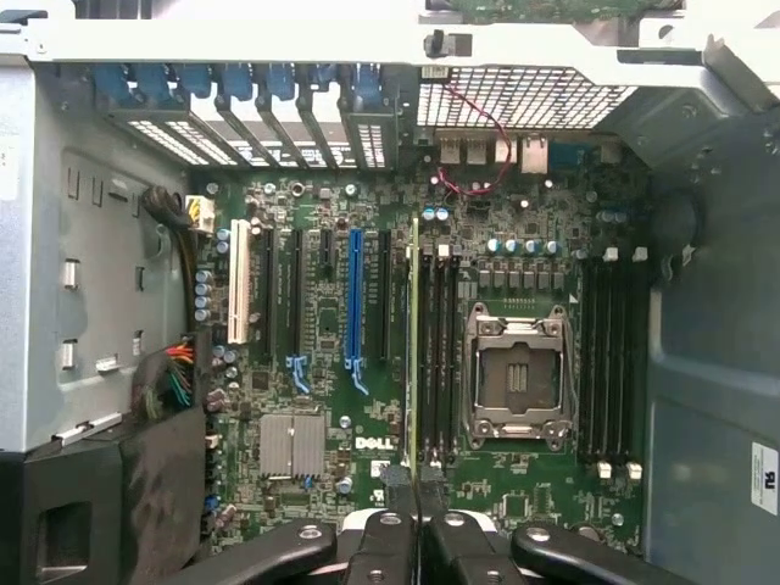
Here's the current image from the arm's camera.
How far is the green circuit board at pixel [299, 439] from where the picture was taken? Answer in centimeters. 33.6 centimeters
